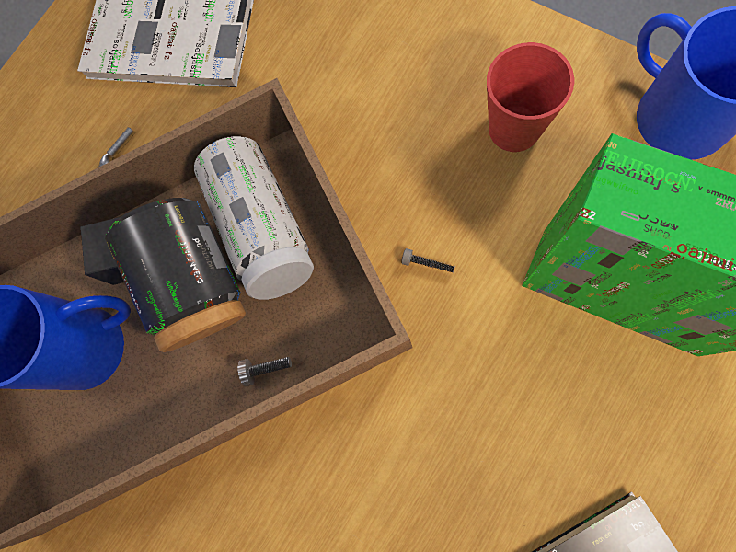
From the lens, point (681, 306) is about thirty-seven centimetres away.
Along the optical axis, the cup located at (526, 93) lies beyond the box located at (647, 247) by twenty centimetres.
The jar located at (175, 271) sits forty-two centimetres from the camera.
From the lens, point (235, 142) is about forty-eight centimetres away.
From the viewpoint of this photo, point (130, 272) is forty-three centimetres away.
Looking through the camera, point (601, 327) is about forty-eight centimetres away.
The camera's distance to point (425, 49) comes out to fifty-five centimetres.
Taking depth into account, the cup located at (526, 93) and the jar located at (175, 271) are thirty-five centimetres apart.
